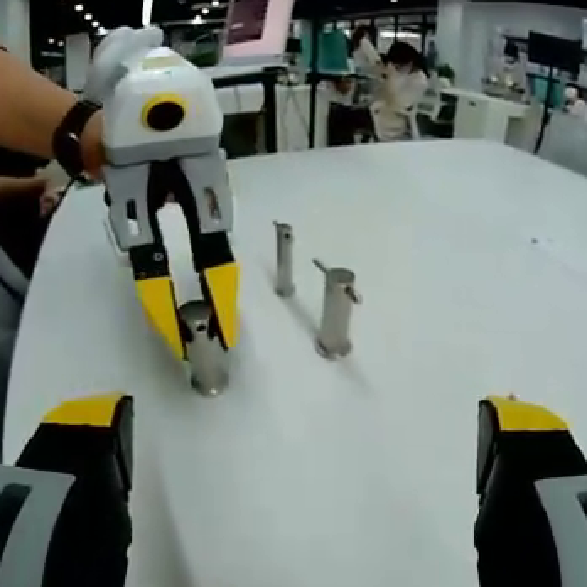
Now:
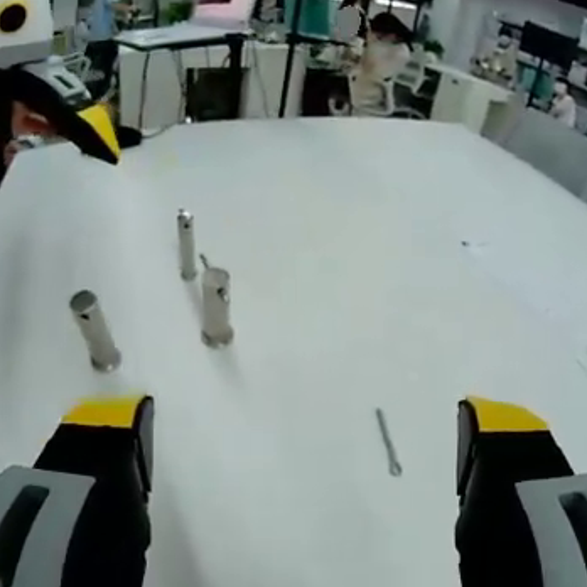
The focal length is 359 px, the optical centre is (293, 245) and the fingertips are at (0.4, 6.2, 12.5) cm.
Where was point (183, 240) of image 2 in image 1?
[281, 252]
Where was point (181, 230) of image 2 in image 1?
[280, 240]
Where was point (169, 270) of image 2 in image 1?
[260, 288]
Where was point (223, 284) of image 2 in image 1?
[349, 283]
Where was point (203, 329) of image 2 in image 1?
[318, 340]
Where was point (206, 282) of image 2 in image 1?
[329, 284]
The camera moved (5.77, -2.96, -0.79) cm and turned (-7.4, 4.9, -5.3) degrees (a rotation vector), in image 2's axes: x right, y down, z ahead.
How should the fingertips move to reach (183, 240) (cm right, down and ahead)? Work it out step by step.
In image 1: (281, 252)
Lens distortion: small
With the camera's turn undone = (281, 252) rotated by (7.4, -4.9, 5.3) degrees = (251, 203)
Shift in x = 251 − 183 = 68 px
Pixels from centre = 251 − 293 = -42 px
Depth = (focal length × move right − pixels from centre × move ahead) / shift = (359 × 5.77 − (-42) × (-0.79)) / 68 = (2071.43 − 33.18) / 68 = 2038.25 / 68 = 30.0 cm
Right of the camera ≈ -9.6 cm
Down from the camera ≈ -0.5 cm
Offset = (right, down, depth) − fingertips = (-9.6, -0.5, 30.0) − (0.4, 6.2, 12.5) = (-10.0, -6.7, 17.5) cm
Would closing now pinch that exact spot? no
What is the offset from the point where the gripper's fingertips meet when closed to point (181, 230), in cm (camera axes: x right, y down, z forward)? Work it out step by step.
In image 1: (280, 240)
Lens distortion: small
With the camera's turn undone = (280, 240) rotated by (7.4, -4.9, 5.3) degrees = (251, 190)
Shift in x = 251 − 181 = 70 px
Pixels from centre = 251 − 293 = -42 px
Depth = (focal length × move right − pixels from centre × move ahead) / shift = (359 × 5.77 − (-42) × (-0.79)) / 70 = (2071.43 − 33.18) / 70 = 2038.25 / 70 = 29.1 cm
Right of the camera ≈ -9.5 cm
Down from the camera ≈ -1.3 cm
Offset = (right, down, depth) − fingertips = (-9.5, -1.3, 29.1) − (0.4, 6.2, 12.5) = (-9.9, -7.5, 16.6) cm
Would closing now pinch that exact spot? no
